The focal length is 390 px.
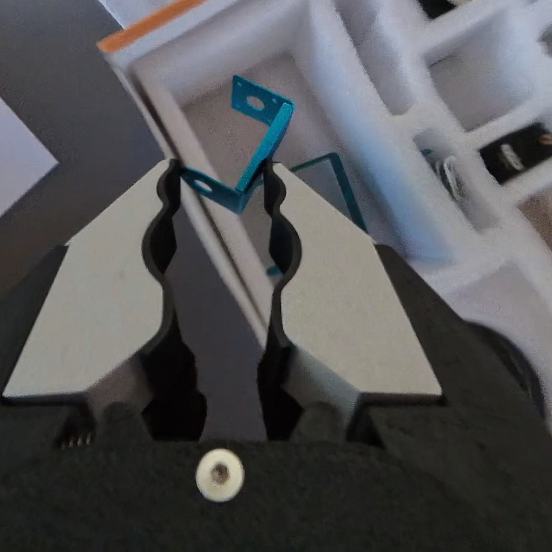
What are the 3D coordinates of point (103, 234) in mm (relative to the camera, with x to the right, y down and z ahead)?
(-44, -11, 92)

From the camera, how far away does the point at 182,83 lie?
20.6cm

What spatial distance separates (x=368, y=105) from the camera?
198 mm

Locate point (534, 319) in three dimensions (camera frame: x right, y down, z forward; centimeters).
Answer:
(12.6, 1.7, 22.1)

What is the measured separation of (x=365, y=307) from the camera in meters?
0.083

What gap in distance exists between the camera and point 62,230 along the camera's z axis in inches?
9.89

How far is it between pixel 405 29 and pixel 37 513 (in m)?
0.238

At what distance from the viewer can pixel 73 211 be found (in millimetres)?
251

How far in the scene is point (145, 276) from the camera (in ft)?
0.273

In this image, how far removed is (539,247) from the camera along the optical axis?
0.690ft

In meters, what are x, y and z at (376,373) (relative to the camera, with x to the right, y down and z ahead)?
(0.016, 0.015, 0.073)

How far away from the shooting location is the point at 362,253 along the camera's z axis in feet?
0.311

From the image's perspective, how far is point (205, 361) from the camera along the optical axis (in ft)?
0.885
